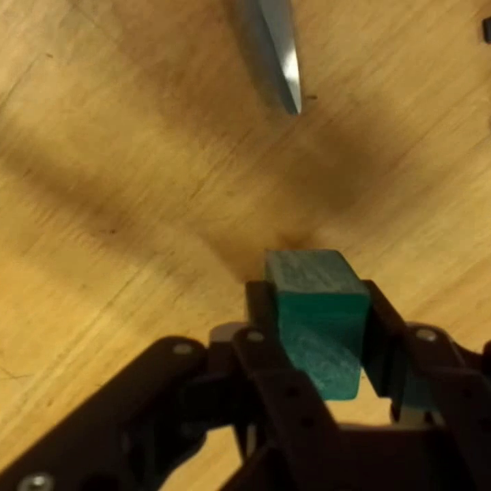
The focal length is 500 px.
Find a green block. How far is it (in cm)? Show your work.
Position in the image: (320, 331)
Opposite edges: (309, 250), (342, 400)
Size in the image = sqrt((342 - 309)**2 + (400 - 250)**2) = 154 px
Actual size ~ 5.2 cm
Distance from the camera = focal length * actual size / size in the image = 500 * 5.2 / 154 = 16.9 cm
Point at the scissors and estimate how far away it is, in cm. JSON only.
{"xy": [279, 52], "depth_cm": 16.1}
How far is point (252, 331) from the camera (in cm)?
12.9
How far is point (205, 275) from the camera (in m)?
0.20
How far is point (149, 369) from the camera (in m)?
0.11
